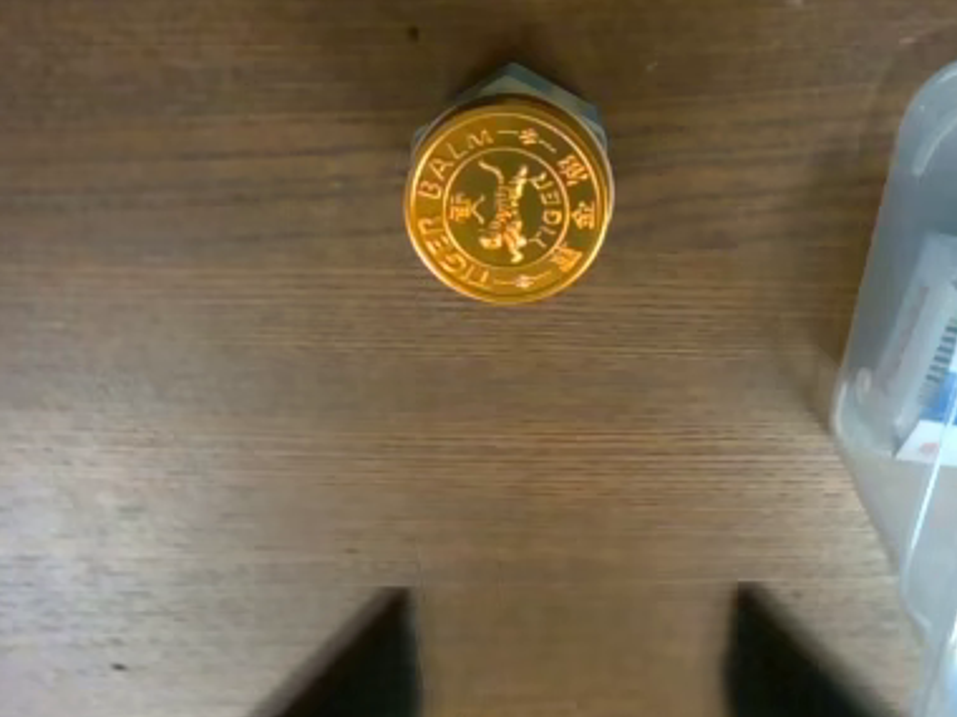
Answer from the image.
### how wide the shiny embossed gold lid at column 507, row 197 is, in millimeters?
38 mm.

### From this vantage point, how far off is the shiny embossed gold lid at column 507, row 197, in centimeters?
15.1 cm.

